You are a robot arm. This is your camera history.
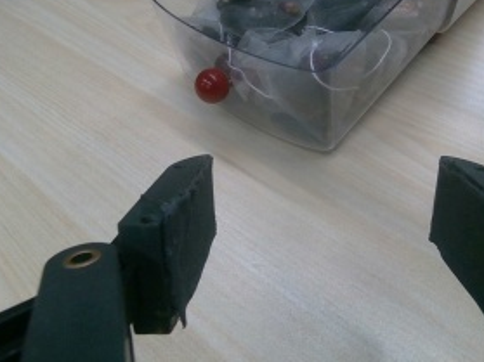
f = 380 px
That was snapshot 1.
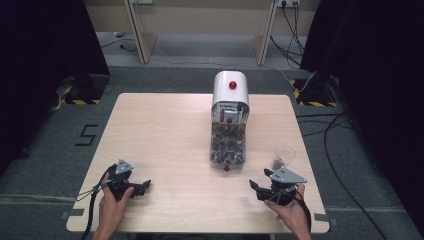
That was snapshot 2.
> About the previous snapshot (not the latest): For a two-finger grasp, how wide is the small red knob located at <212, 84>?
The real-world width of the small red knob located at <212, 84> is close to 1.7 cm.
